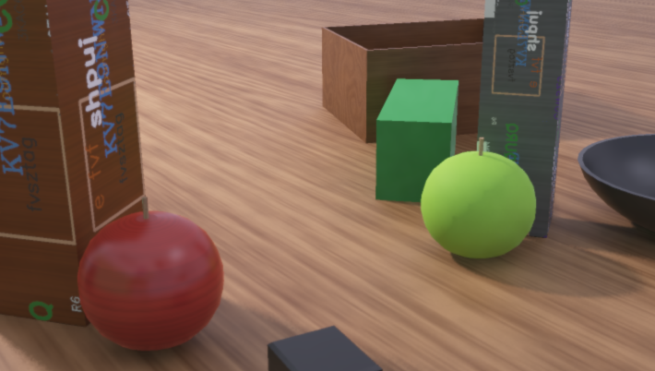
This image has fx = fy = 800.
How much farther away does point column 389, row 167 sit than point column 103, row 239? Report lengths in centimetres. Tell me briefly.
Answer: Roughly 19.8 cm farther from the camera.
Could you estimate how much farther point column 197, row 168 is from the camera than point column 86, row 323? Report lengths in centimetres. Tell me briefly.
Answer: It's 24.0 cm farther away.
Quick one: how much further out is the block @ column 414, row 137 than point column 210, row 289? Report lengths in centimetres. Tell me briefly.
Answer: 18.3 cm behind.
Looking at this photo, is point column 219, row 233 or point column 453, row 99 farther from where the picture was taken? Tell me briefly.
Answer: Point column 453, row 99 lies farther out.
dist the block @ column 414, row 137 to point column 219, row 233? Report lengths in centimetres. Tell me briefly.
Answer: Straight line: 14.7 cm.
